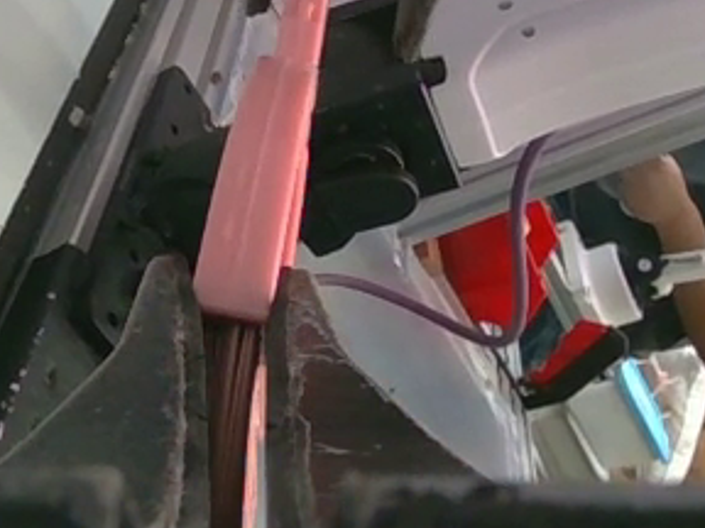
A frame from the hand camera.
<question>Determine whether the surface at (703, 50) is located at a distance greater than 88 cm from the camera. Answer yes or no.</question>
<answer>no</answer>
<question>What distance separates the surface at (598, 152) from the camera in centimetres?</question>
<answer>around 78.4 cm</answer>
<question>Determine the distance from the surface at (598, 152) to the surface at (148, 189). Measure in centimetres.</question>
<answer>around 42.0 cm</answer>
